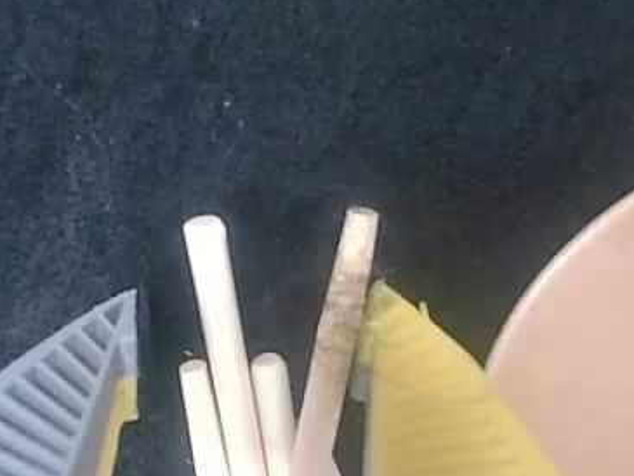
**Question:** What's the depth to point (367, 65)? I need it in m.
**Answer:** 0.121 meters

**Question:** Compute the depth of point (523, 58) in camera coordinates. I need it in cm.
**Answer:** 12.4 centimeters

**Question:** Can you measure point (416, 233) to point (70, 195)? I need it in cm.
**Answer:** 5.6 centimeters

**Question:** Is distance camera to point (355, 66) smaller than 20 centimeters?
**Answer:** yes

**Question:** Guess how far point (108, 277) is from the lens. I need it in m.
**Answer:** 0.125 meters

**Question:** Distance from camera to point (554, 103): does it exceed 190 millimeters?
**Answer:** no

